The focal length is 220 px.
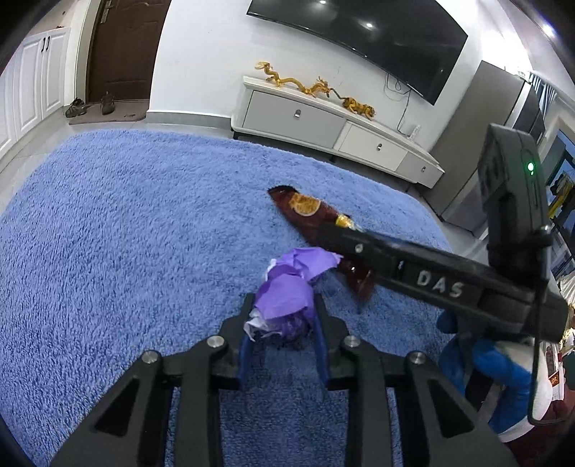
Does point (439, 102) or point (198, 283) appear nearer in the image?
point (198, 283)

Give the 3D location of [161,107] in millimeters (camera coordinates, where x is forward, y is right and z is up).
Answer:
(1100, -818, 894)

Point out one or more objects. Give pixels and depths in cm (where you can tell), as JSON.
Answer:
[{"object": "blue shag rug", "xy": [126, 234], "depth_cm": 12.7}, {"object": "crumpled purple paper wad", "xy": [288, 291], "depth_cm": 10.3}, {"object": "white TV cabinet", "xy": [341, 126], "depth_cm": 120.6}, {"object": "television", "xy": [359, 40]}]

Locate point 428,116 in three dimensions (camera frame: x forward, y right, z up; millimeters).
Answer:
(1454, 1308, 1138)

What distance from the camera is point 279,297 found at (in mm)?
100

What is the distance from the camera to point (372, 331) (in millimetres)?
144

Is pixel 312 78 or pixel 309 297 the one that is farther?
pixel 312 78

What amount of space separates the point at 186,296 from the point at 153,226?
2.38 inches

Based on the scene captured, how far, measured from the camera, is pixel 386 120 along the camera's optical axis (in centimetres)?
147.0

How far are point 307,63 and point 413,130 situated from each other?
1.116 metres

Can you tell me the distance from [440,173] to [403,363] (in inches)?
87.57

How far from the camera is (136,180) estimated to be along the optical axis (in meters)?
0.160

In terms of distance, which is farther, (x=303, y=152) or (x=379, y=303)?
(x=303, y=152)

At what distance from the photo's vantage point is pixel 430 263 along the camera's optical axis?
0.079m

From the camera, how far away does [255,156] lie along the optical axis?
24.1 cm

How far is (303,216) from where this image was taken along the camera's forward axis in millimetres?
176

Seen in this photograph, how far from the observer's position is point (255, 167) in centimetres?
22.7

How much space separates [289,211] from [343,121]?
4.192 feet
